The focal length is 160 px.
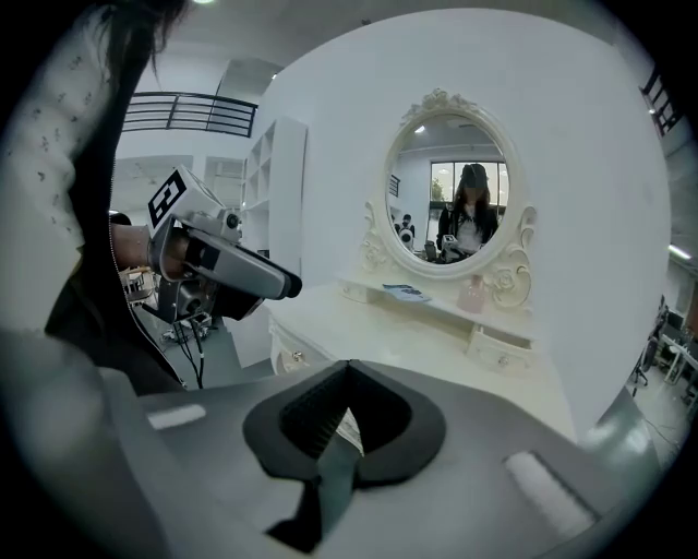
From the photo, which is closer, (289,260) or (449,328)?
(449,328)

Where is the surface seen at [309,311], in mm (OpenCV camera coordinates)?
(-147, 117, 570)

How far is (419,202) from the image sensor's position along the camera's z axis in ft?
1.884

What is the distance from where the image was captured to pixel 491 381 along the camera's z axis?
260 mm

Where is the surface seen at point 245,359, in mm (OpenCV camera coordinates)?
(-854, 661, 1135)

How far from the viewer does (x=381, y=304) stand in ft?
2.147

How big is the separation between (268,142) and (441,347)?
1676mm

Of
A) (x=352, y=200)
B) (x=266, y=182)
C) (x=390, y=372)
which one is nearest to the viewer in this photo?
(x=390, y=372)

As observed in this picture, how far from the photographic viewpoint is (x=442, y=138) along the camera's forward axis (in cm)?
44.9

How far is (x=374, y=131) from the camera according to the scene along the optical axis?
2.016ft

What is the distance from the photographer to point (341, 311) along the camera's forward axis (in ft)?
1.923

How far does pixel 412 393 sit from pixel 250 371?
1.547 meters

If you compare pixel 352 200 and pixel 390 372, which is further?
pixel 352 200

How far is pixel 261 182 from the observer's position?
1.126m

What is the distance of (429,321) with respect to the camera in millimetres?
531

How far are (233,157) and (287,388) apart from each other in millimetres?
3492

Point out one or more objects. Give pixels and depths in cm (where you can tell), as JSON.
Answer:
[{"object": "oval mirror", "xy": [454, 202]}, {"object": "pink bottle", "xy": [472, 293], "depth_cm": 39.9}]

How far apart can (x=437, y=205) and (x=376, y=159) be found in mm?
351
